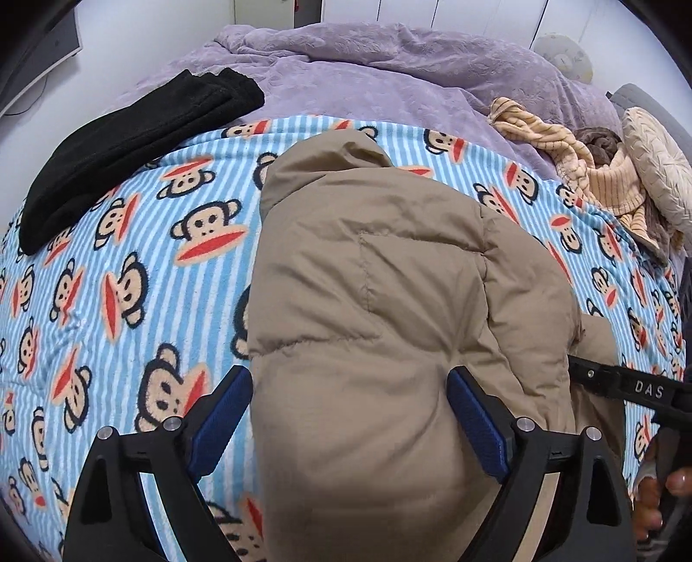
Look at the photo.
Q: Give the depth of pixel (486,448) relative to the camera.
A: 6.7 cm.
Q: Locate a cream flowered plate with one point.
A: I can't tell, because I don't see any cream flowered plate.
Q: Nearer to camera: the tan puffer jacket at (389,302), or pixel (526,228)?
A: The tan puffer jacket at (389,302).
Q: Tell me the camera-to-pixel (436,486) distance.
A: 7.9 cm.
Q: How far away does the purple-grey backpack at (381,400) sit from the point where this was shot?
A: I can't see the purple-grey backpack here.
